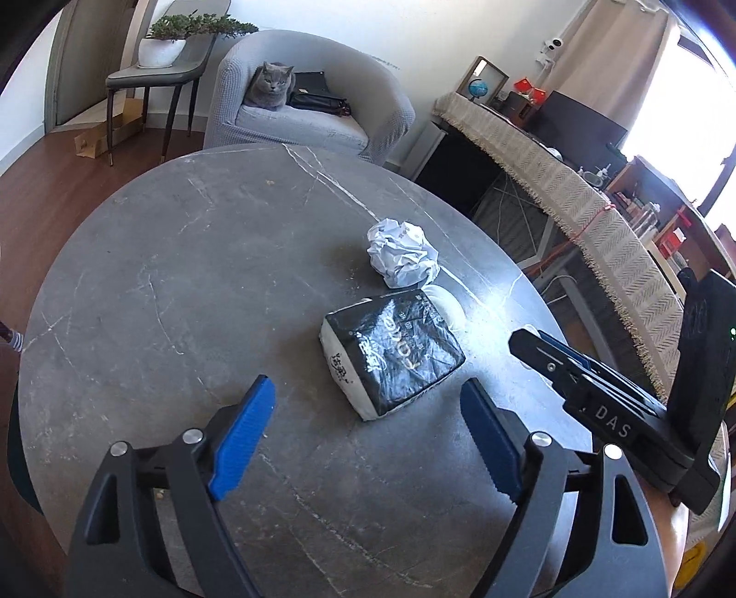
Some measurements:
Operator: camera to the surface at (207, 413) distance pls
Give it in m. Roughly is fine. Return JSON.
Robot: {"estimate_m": 0.10}
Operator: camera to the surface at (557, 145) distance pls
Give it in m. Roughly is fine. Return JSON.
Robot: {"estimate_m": 1.04}
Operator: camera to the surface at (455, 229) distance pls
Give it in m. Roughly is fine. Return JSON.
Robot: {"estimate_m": 0.32}
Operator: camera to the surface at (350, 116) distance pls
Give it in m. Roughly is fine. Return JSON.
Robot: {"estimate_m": 1.00}
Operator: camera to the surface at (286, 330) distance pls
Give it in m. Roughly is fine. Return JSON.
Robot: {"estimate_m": 0.14}
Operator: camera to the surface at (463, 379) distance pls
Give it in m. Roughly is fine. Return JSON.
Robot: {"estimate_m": 0.18}
